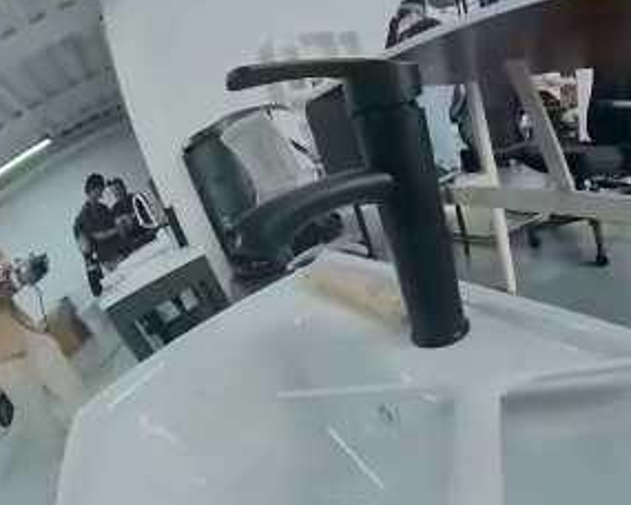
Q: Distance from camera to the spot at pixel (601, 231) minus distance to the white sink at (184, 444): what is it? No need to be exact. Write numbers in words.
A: Eight hundred four millimetres.
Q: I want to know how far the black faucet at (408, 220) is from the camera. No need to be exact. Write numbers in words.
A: One hundred ninety-three millimetres.
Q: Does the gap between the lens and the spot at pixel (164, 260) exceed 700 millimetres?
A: Yes.
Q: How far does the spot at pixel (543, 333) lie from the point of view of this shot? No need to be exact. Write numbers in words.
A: One hundred seventy-two millimetres.
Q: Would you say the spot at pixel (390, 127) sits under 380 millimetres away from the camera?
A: Yes.
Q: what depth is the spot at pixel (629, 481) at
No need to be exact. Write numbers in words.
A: Sixty-nine millimetres.
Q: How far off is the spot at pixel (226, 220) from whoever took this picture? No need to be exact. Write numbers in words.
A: Two thousand five hundred forty-two millimetres.
